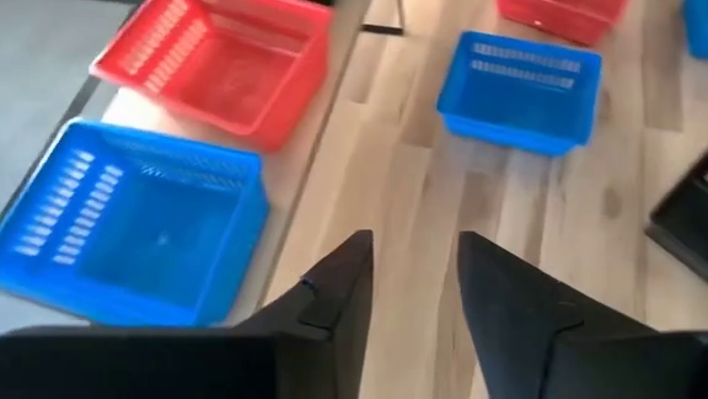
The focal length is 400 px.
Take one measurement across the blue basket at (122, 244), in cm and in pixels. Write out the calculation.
Physical size: about 15.2 cm
Opposite edges: (15, 204), (250, 253)
Apparent size = sqrt((250 - 15)^2 + (253 - 204)^2) = 240 px
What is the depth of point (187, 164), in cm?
28.2
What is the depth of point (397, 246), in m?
0.422
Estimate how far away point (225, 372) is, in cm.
3.5
